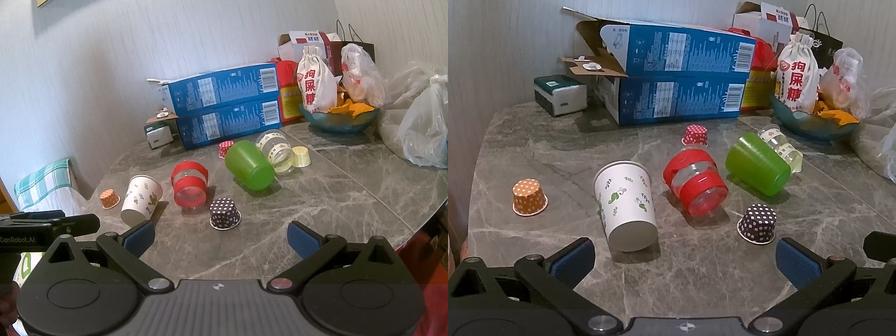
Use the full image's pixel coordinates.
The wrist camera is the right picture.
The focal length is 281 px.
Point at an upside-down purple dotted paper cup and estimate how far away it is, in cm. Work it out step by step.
Position in the image: (758, 223)
Endpoints: (754, 244), (759, 203)
Size in the image = √((759 − 754)² + (244 − 203)²) = 41 px
Real size ≈ 5.0 cm
Distance = focal length × real size / size in the image = 281 × 5.0 / 41 = 34.3 cm
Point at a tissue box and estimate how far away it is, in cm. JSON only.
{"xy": [561, 95], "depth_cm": 54.5}
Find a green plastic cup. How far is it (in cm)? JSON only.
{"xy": [756, 165], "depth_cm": 39.2}
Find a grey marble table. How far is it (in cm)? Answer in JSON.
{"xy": [677, 270], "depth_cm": 27.7}
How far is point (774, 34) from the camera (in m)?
0.782
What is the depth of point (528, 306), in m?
0.060
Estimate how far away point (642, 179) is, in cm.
30.5
